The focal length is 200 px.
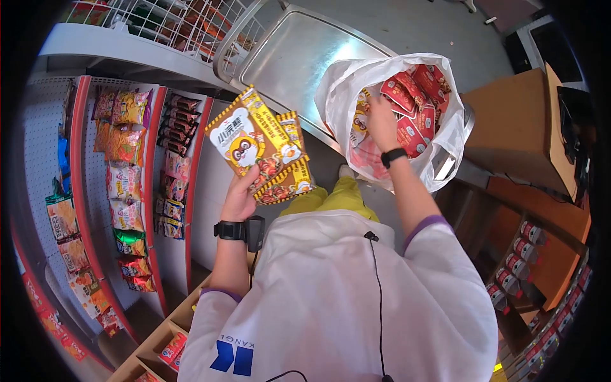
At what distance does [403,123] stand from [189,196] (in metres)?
0.978

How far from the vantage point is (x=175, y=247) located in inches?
36.07

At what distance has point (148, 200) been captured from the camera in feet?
1.889

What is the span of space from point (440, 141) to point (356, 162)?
22.3cm

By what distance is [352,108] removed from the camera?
1.172 feet

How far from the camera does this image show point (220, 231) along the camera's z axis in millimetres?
338

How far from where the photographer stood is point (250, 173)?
323mm

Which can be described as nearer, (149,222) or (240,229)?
(240,229)

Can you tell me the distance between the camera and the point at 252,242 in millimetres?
354

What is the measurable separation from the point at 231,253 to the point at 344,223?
0.225 m

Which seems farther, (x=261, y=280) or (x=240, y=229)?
(x=240, y=229)

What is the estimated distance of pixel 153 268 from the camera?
0.666m

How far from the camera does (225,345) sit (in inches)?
5.89

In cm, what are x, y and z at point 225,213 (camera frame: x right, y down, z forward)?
(-15.2, 4.9, 34.3)

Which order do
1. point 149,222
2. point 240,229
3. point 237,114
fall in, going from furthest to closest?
1. point 149,222
2. point 240,229
3. point 237,114

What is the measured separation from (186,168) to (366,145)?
791 mm

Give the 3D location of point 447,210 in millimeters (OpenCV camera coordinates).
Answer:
(907, 147, 1012)

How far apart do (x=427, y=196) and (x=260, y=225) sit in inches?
12.60

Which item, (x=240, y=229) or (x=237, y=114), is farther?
(x=240, y=229)

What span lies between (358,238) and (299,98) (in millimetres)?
1064

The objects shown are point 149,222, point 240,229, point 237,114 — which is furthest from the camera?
point 149,222

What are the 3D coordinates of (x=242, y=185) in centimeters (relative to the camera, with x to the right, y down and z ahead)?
(-11.1, -0.3, 32.8)

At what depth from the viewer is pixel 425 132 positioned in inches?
18.70
